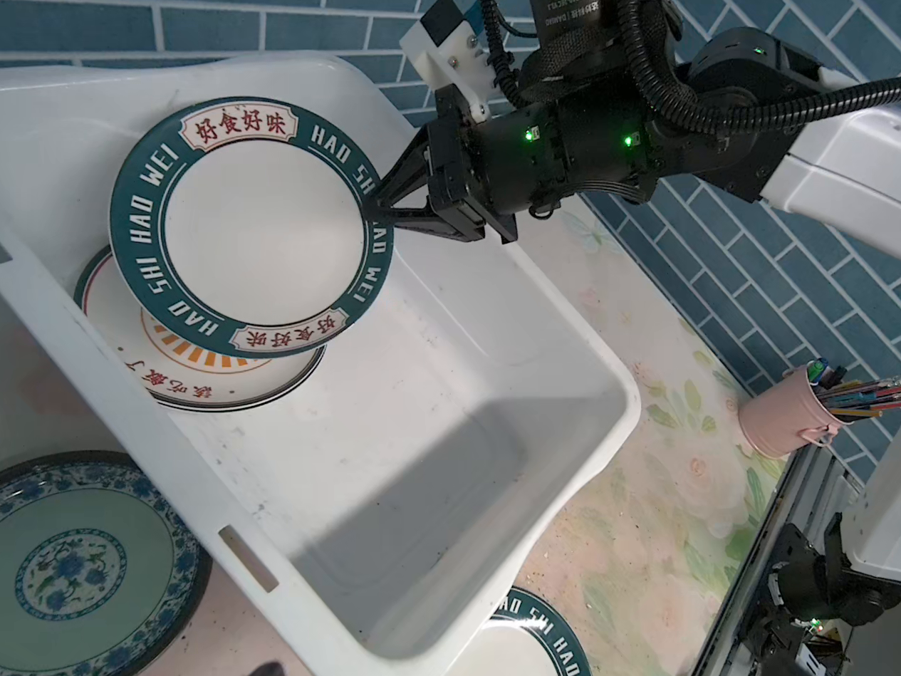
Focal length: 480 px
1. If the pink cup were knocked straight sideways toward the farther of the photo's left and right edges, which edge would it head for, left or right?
left
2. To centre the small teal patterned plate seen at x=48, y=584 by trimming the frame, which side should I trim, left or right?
right
